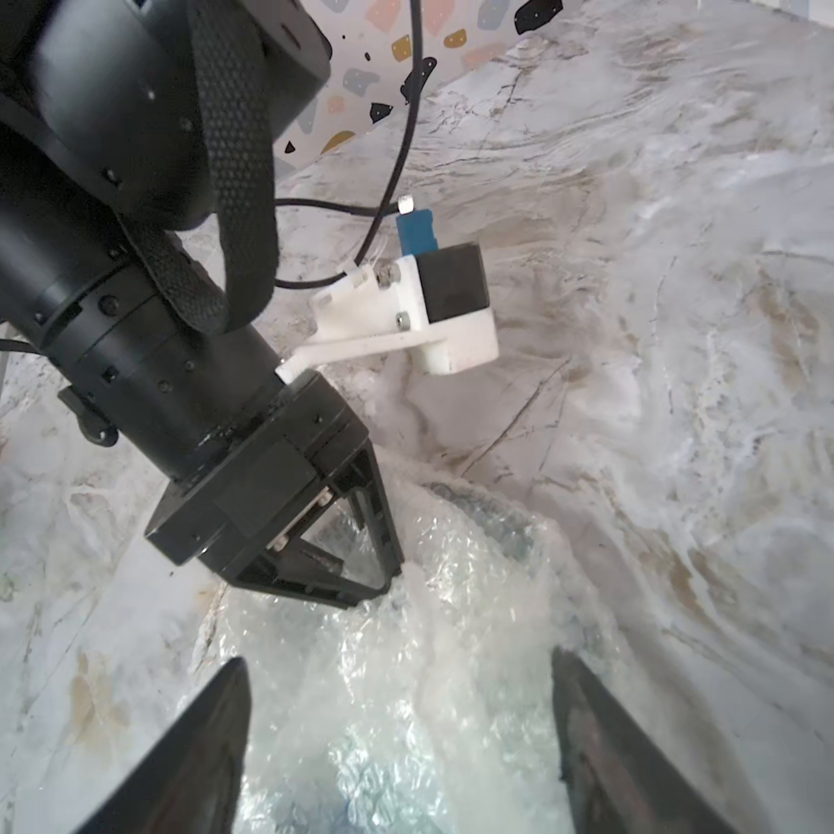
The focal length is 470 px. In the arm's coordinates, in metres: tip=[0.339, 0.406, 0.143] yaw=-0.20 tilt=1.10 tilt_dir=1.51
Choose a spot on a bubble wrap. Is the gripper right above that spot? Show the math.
Bubble wrap: pixel (400, 722)
Going straight down, the gripper lands at: (470, 719)
Offset right in the image: about -0.025 m
Offset up in the image: about -0.001 m
Image right, in the arm's axes = (cos(yaw), sin(yaw)) = (cos(-0.20), sin(-0.20)) = (0.980, -0.199)
Image up, in the arm's axes = (-sin(yaw), cos(yaw)) = (0.199, 0.980)
Move = offset right * image right + offset up * image up = -0.025 * (0.980, -0.199) + (-0.001) * (0.199, 0.980) = (-0.025, 0.004) m
New position = tip + move = (0.339, 0.406) + (-0.025, 0.004) = (0.314, 0.410) m
Distance to move = sqrt((-0.025)^2 + 0.004^2) = 0.025 m
Lined up (within 0.02 m)? 0.025 >= 0.02, so no
